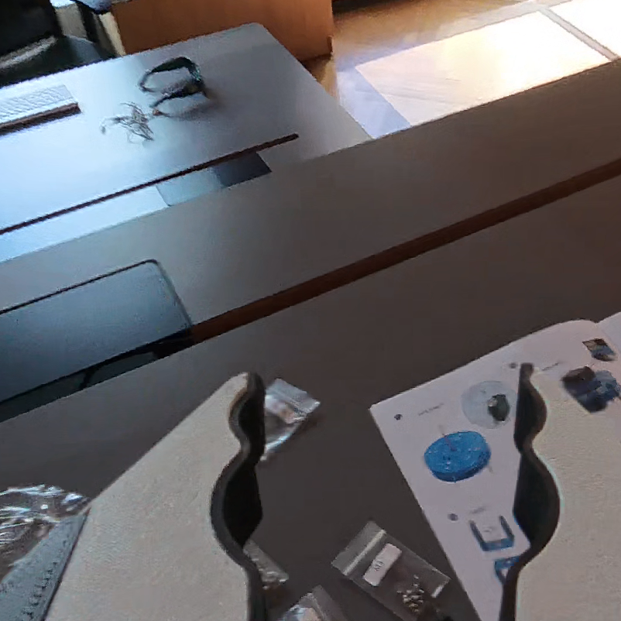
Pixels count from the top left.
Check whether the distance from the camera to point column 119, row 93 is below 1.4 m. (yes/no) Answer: No.
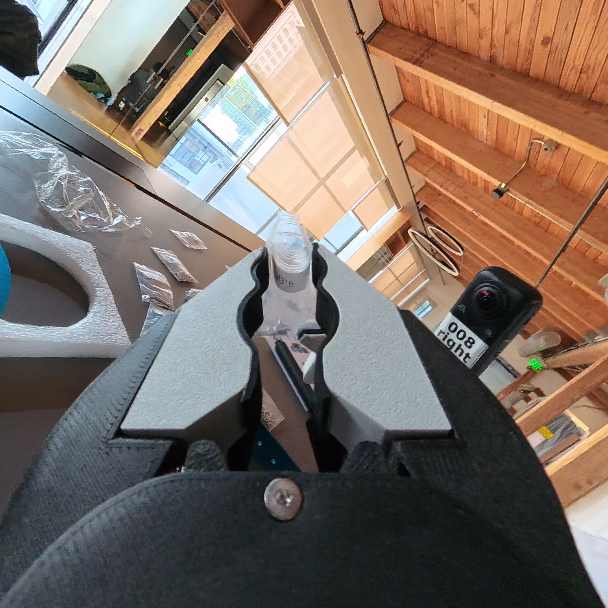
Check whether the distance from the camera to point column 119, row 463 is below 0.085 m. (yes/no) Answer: Yes.
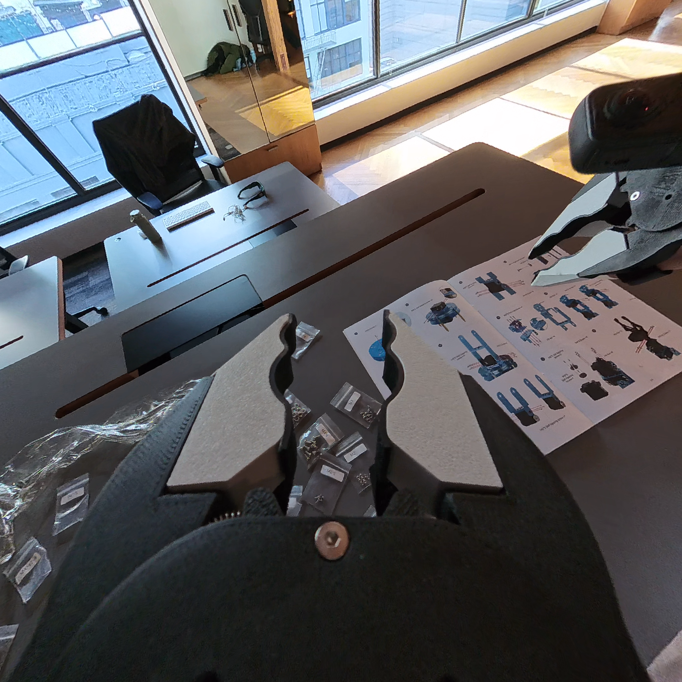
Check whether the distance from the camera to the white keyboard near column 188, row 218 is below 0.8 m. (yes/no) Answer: No.
